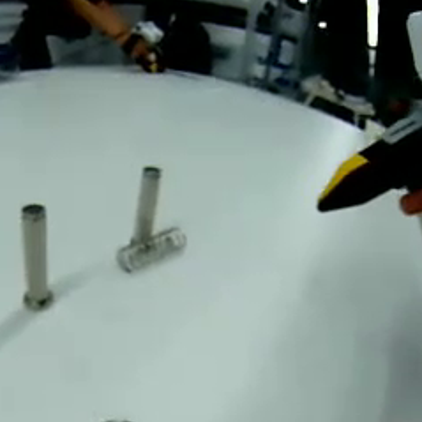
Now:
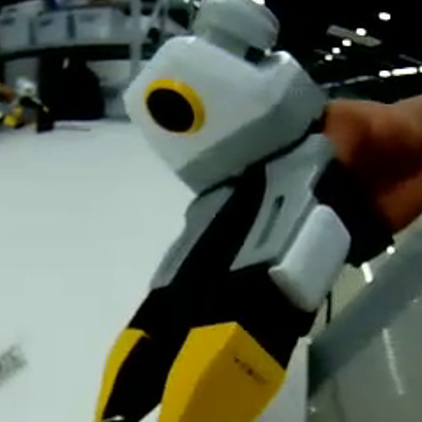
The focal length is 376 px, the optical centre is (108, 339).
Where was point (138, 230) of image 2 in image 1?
[275, 168]
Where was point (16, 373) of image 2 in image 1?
[171, 258]
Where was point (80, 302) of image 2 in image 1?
[231, 211]
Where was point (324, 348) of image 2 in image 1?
out of view
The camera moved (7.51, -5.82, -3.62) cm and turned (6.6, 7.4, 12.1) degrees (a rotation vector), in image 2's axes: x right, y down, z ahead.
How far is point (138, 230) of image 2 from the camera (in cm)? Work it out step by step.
In image 1: (275, 168)
Lens distortion: too large to triangulate
Depth by eye: about 51.4 cm
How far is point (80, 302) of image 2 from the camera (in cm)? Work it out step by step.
In image 1: (231, 211)
Lens distortion: too large to triangulate
Depth by eye: about 37.1 cm
